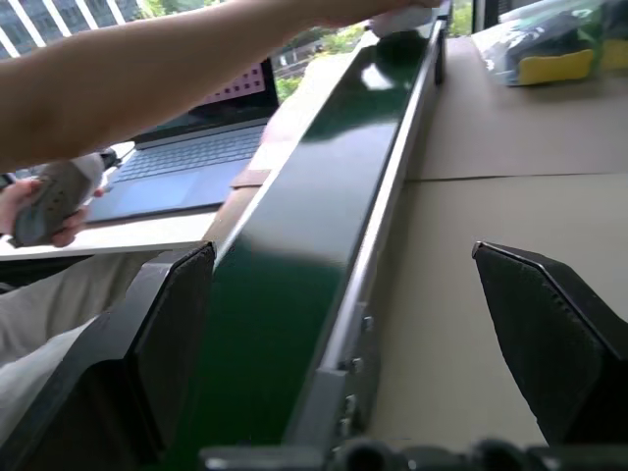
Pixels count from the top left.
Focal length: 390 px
Is the surface at (619, 342) out past 2.5cm from the camera? (Y/N)
Y
Report the point-to-point distance between the surface at (333, 208) and the surface at (107, 328). Answer in cm.
Somewhere around 17.5cm.
Work out how far the surface at (107, 328) is from the camera's viewpoint. Answer in cm.
About 6.5cm from the camera.
how far away is the surface at (103, 281) from the camera in this shot
Answer in cm.
The camera is 69.7cm from the surface at (103, 281).
how far past the surface at (100, 56) is the surface at (244, 88), depth-wise
Answer in cm.
Around 38.6cm deeper.
How far is the surface at (216, 82) away from the surface at (103, 281)? Answer in cm.
Roughly 52.1cm.
Which sits closer to the camera, the surface at (216, 82) or the surface at (333, 208), in this frame?
It's the surface at (333, 208).
